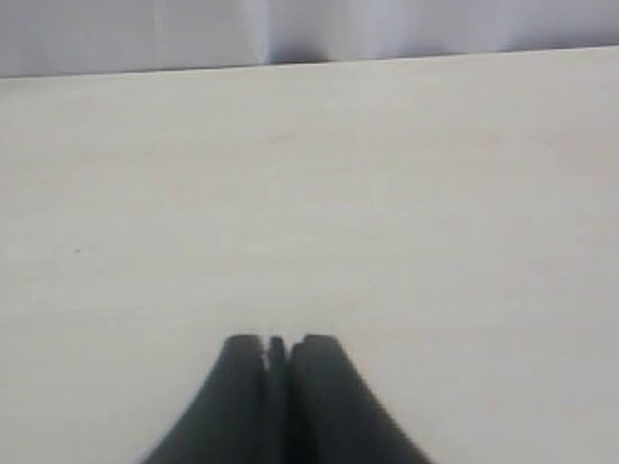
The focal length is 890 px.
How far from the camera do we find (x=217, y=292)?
450 mm

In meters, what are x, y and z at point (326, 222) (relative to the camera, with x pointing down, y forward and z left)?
(-0.005, 0.497, -0.010)

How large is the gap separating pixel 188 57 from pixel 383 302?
325 mm

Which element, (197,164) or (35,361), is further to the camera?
(197,164)

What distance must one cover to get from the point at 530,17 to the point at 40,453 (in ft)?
1.62

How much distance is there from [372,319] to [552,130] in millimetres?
227

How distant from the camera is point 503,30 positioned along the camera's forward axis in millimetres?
687

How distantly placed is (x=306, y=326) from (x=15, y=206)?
20.3 cm

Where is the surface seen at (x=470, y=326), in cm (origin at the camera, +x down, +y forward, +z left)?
(4.4, 41.6, -7.4)

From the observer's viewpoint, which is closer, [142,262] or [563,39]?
[142,262]

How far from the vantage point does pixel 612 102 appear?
0.61 metres

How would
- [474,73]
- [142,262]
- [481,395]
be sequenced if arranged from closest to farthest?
[481,395], [142,262], [474,73]

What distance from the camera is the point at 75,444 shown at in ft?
1.21

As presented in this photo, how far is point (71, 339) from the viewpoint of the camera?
425mm

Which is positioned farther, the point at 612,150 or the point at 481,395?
the point at 612,150

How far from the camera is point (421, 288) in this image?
0.44m

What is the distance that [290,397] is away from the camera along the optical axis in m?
0.10

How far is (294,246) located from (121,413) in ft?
0.46

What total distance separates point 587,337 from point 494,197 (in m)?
0.12

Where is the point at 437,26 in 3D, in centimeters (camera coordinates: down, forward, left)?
(-15.7, 68.3, -9.8)

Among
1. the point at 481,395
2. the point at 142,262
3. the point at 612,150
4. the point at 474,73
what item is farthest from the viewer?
the point at 474,73

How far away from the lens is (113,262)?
0.47 meters

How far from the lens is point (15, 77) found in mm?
683
